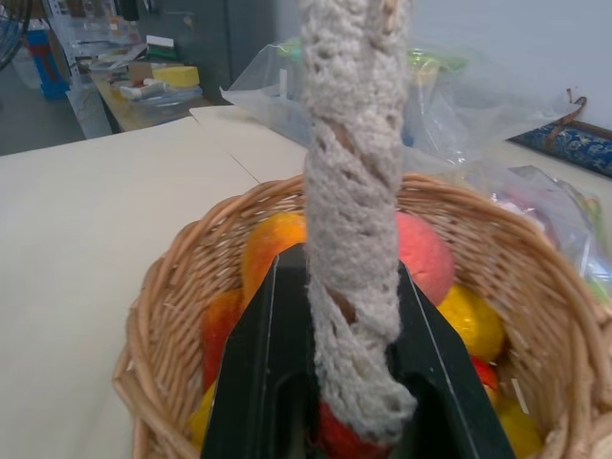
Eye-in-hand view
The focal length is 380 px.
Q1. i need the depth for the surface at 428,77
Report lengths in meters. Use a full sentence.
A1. Relative to the camera, the surface at 428,77 sits at a depth of 0.407m.

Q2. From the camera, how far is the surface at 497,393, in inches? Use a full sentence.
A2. The range from the camera to the surface at 497,393 is 7.5in.

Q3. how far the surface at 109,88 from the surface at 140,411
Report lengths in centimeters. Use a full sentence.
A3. The surface at 109,88 and the surface at 140,411 sit about 117.3cm from each other.

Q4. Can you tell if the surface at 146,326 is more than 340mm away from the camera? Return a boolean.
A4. False

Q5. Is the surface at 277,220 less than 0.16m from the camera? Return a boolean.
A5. False

